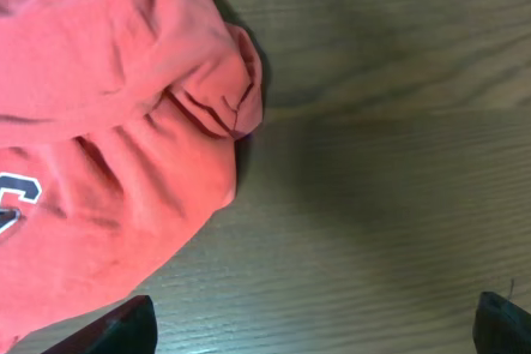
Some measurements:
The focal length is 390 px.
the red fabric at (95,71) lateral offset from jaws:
left by 0.139 meters
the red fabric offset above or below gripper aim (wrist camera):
up by 0.034 meters
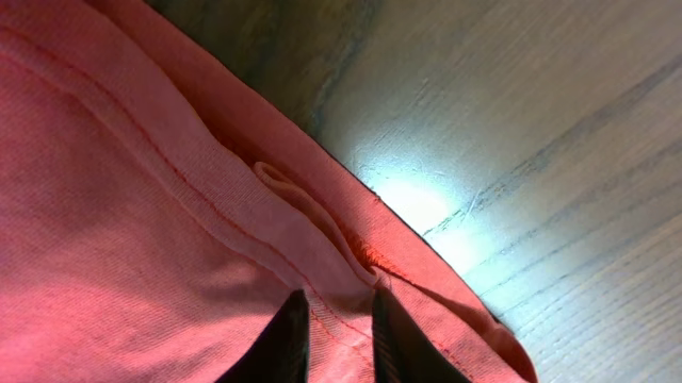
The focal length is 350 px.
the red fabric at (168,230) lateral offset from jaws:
left by 0.044 meters
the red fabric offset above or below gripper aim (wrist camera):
up by 0.024 meters
